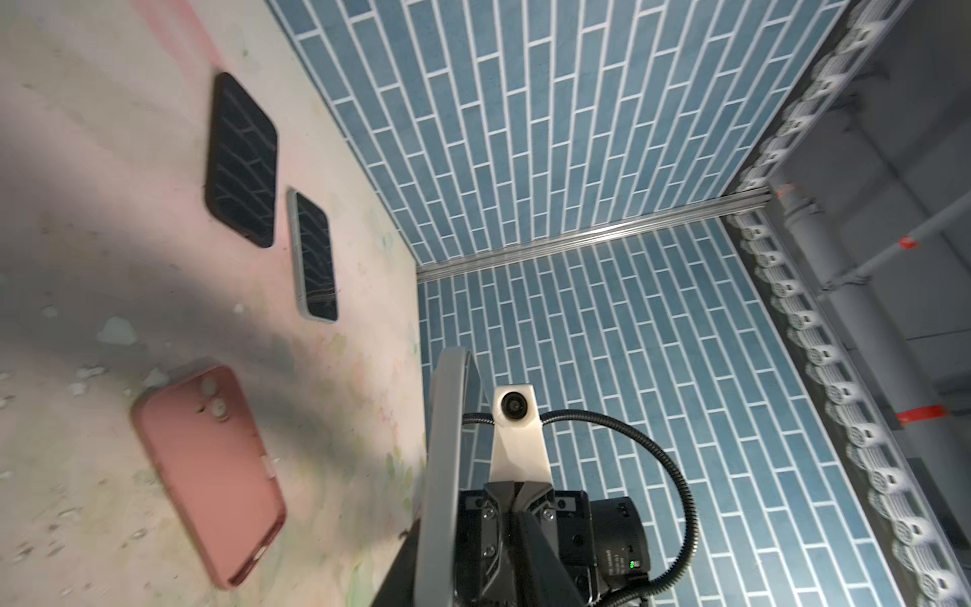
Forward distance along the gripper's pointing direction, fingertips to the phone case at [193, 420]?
Approximately 13.7 cm.
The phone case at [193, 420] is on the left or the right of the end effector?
Left.
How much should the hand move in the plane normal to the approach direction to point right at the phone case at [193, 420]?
20.2 cm to the left, then 7.8 cm down.
